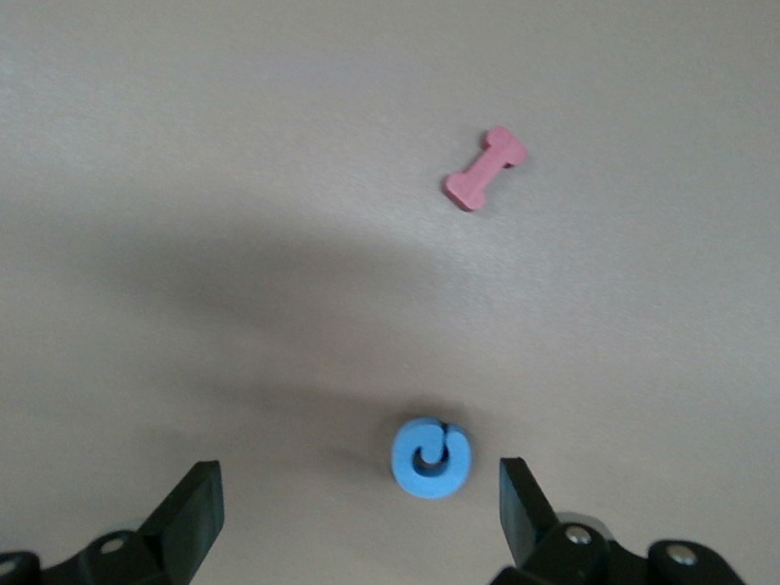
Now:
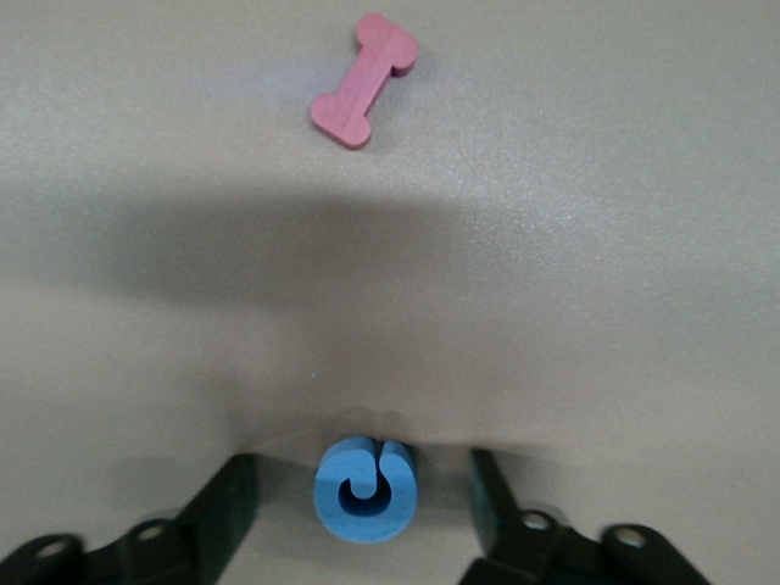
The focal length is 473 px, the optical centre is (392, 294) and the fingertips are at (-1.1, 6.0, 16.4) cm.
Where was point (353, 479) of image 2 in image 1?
[425, 447]
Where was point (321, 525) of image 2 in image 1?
[392, 480]
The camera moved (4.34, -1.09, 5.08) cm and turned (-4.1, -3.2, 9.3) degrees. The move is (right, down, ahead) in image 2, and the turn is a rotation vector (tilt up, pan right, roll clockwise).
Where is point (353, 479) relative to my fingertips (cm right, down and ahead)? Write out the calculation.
Same point in image 1: (425, 447)
Lens distortion: small
Without the rotation = (425, 447) rotated by (4.1, 3.2, -9.3) degrees = (472, 402)
Parallax in x = 472 - 353 = 119 px
Pixels from centre = 472 - 392 = 80 px
Depth = (focal length × move right - pixels from centre × move ahead) / parallax = (473 × 4.34 - 80 × 5.08) / 119 = (2052.82 - 406.4) / 119 = 1646.42 / 119 = 13.8 cm
Right of the camera = (x - centre x) × depth / focal length = (353 - 392) × 13.8 / 473 = -1.1 cm
Down from the camera = (y - centre y) × depth / focal length = (479 - 294) × 13.8 / 473 = 5.4 cm
Offset = (right, down, depth) - fingertips = (-1.1, 5.4, 13.8) - (-1.1, 6.0, 16.4) = (0.0, -0.6, -2.6) cm
Would closing now pinch that exact spot? yes
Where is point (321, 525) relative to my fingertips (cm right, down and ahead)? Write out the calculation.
Same point in image 1: (392, 480)
Lens distortion: small
Without the rotation = (392, 480) rotated by (4.1, 3.2, -9.3) degrees = (445, 438)
Parallax in x = 445 - 321 = 124 px
Pixels from centre = 445 - 392 = 53 px
Depth = (focal length × move right - pixels from centre × move ahead) / parallax = (473 × 4.34 - 53 × 5.08) / 124 = (2052.82 - 269.24) / 124 = 1783.58 / 124 = 14.4 cm
Right of the camera = (x - centre x) × depth / focal length = (321 - 392) × 14.4 / 473 = -2.2 cm
Down from the camera = (y - centre y) × depth / focal length = (525 - 294) × 14.4 / 473 = 7.0 cm
Offset = (right, down, depth) - fingertips = (-2.2, 7.0, 14.4) - (-1.1, 6.0, 16.4) = (-1.1, 1.0, -2.0) cm
Would closing now pinch that exact spot? yes
